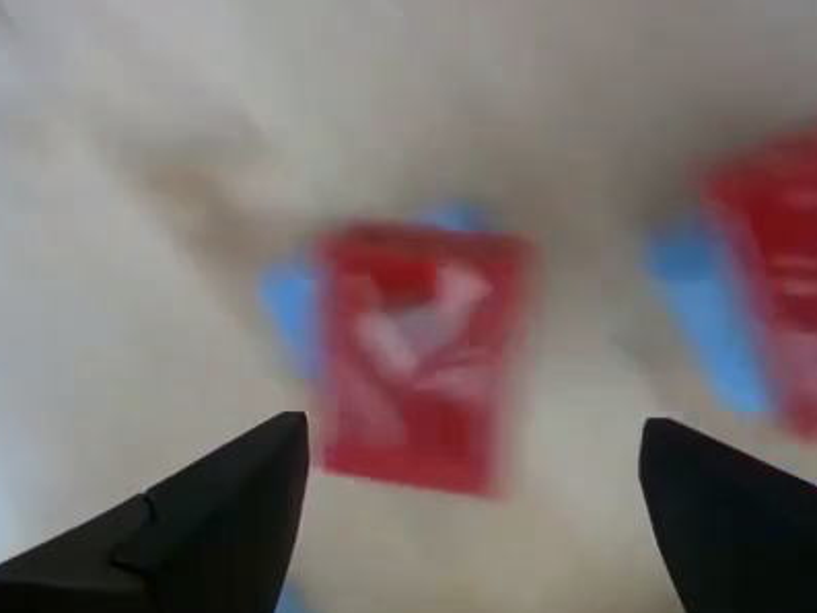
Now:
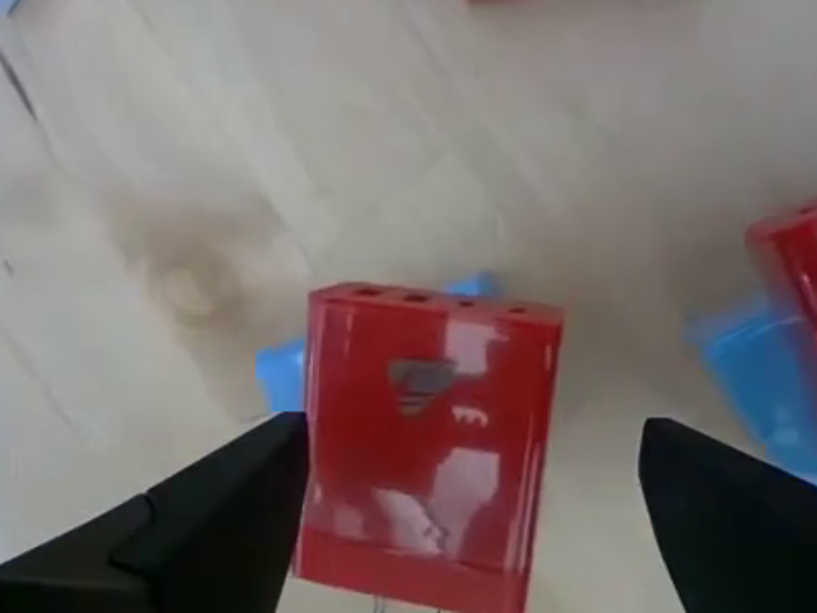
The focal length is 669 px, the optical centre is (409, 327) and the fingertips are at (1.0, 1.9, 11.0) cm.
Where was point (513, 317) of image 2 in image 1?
[488, 266]
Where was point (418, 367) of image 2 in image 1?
[408, 306]
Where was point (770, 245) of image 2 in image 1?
[719, 203]
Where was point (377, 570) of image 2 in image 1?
[383, 463]
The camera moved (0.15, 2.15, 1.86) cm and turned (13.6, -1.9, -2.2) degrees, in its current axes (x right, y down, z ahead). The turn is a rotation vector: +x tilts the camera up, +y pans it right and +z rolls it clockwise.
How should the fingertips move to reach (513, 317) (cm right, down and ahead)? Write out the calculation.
Same point in image 1: (488, 266)
Lens distortion: small
Without the rotation = (488, 266) rotated by (-13.6, 1.9, 2.2) degrees = (511, 429)
Parallax in y = 429 - 317 = 112 px
Pixels from centre = 429 - 327 = 102 px
Depth = (focal length * move down - pixels from centre * move ahead) / parallax = (669 * 2.15 - 102 * 1.86) / 112 = (1438.35 - 189.72) / 112 = 1248.63 / 112 = 11.1 cm
Right of the camera = (x - centre x) * depth / focal length = (513 - 409) * 11.1 / 669 = 1.7 cm
Down from the camera = (y - centre y) * depth / focal length = (317 - 327) * 11.1 / 669 = -0.2 cm
From the fingertips = (right, down, depth) - fingertips = (1.7, -0.2, 11.1) - (1.0, 1.9, 11.0) = (0.7, -2.1, 0.1) cm
Between the fingers? no
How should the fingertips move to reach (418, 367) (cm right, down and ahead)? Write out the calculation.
Same point in image 1: (408, 306)
Lens distortion: small
Without the rotation = (408, 306) rotated by (-13.6, 1.9, 2.2) degrees = (428, 467)
Parallax in y = 467 - 367 = 100 px
Pixels from centre = 467 - 327 = 140 px
Depth = (focal length * move down - pixels from centre * move ahead) / parallax = (669 * 2.15 - 140 * 1.86) / 100 = (1438.35 - 260.4) / 100 = 1177.95 / 100 = 11.8 cm
Right of the camera = (x - centre x) * depth / focal length = (418 - 409) * 11.8 / 669 = 0.2 cm
Down from the camera = (y - centre y) * depth / focal length = (367 - 327) * 11.8 / 669 = 0.7 cm
From the fingertips = (right, down, depth) - fingertips = (0.2, 0.7, 11.8) - (1.0, 1.9, 11.0) = (-0.8, -1.2, 0.8) cm
Between the fingers? maybe
